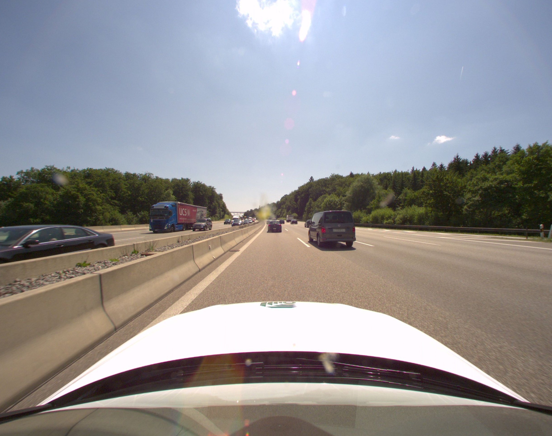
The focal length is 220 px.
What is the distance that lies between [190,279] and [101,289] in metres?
2.65

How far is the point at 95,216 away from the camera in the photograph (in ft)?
233

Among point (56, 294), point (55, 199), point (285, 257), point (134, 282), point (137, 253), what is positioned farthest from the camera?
point (55, 199)

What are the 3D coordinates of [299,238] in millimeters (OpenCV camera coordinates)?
(1862, 1645, 17394)

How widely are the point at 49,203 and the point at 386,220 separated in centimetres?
9256

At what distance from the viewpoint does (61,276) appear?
3967 millimetres

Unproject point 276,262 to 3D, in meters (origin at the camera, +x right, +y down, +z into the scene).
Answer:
(0.03, 1.56, 7.78)

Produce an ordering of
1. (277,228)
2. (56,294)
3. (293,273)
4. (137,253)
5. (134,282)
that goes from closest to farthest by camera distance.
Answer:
(56,294) < (134,282) < (293,273) < (137,253) < (277,228)

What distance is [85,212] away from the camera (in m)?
68.7

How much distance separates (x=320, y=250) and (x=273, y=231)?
1778 centimetres

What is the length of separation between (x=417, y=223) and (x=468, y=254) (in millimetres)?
35086

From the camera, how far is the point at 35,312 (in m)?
2.16

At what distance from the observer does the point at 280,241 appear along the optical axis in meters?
15.9

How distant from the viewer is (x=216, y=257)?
8518mm

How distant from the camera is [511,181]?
1115 inches

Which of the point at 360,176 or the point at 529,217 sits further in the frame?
the point at 360,176

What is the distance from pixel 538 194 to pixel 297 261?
33.5m

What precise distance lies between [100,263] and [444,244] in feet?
51.4

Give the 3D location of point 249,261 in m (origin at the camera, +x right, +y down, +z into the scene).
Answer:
(-0.99, 1.61, 8.06)

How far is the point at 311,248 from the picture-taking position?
445 inches

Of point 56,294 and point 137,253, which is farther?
point 137,253

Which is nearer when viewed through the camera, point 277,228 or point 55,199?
point 277,228

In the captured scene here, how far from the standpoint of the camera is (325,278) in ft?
18.3
